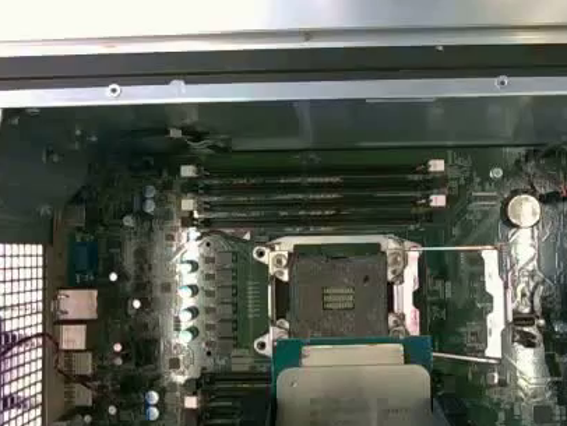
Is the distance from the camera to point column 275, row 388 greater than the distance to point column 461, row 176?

nope

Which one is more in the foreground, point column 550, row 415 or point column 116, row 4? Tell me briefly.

Going with point column 550, row 415.

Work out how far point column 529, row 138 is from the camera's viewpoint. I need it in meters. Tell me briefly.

Estimated at 0.317 m.

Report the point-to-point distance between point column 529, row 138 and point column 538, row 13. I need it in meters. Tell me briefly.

Looks like 0.101 m.

